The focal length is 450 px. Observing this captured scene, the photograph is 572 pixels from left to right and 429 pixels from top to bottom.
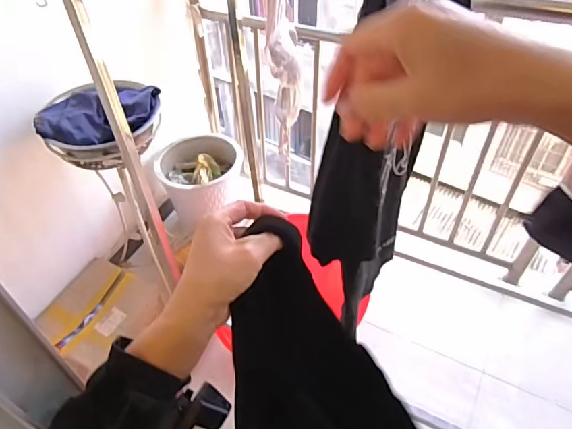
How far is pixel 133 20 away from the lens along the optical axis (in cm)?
152.9

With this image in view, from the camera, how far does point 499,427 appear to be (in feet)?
4.78

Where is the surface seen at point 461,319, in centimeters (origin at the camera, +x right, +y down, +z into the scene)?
(57.9, 34.9, 156.2)

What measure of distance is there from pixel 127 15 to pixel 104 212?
2.239 ft

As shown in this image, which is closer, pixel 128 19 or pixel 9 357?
pixel 9 357

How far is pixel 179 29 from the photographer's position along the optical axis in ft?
5.28

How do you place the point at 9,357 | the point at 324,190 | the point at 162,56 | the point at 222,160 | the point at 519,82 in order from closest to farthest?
1. the point at 519,82
2. the point at 9,357
3. the point at 324,190
4. the point at 162,56
5. the point at 222,160

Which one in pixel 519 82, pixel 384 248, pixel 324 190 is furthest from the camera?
pixel 384 248

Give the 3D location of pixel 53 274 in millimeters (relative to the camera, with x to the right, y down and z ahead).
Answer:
(-796, 206, 1497)

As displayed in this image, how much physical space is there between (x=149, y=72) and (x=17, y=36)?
20.76 inches

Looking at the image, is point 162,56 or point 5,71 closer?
point 5,71

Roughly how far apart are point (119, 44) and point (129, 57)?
2.37 inches

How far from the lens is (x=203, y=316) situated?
338 mm

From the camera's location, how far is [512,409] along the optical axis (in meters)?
1.43

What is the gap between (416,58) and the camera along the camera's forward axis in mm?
234

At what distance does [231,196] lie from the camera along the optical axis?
5.770 ft

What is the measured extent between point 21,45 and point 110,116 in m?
0.57

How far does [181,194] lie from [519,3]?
1.21m

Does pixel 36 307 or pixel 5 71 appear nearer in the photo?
pixel 5 71

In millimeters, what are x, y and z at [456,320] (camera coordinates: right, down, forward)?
(567, 356, 1571)

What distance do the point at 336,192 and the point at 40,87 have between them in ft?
3.98

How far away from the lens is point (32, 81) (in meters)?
1.28

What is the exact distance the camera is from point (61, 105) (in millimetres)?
1209
